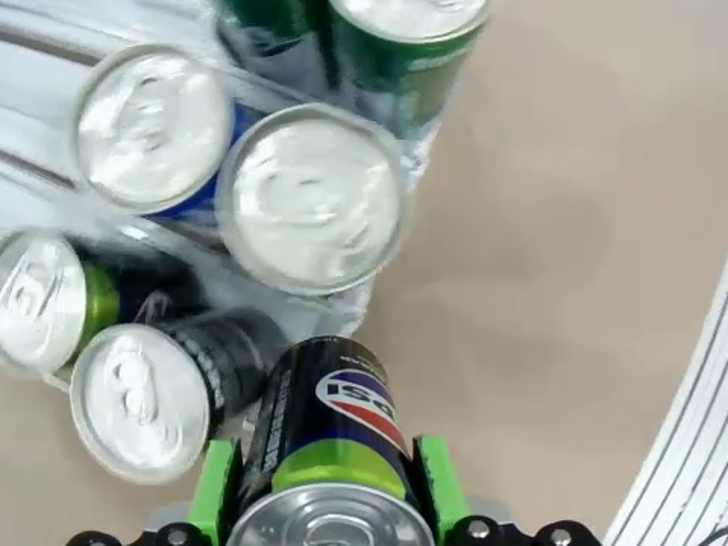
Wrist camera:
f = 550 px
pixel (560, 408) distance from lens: 29.3 cm
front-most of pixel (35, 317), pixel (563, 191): pixel (35, 317)
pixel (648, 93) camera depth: 28.9 cm
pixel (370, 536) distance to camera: 10.8 cm
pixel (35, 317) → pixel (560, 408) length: 26.8 cm
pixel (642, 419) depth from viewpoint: 29.4 cm
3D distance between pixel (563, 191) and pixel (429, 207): 7.7 cm
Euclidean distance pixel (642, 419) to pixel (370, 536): 25.2 cm
